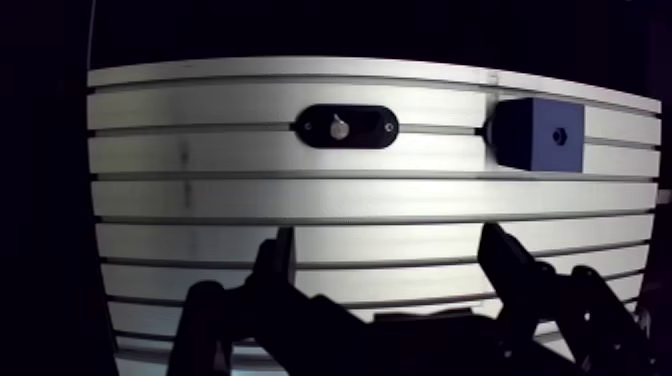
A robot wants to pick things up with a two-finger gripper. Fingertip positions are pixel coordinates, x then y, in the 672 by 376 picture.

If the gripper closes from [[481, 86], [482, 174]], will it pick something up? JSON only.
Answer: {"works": false, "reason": "misses"}

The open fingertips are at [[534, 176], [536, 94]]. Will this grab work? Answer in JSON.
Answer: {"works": true}

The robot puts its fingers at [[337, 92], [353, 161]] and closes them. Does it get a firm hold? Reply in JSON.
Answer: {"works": true}

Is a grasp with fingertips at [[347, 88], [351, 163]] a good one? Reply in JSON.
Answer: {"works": true}

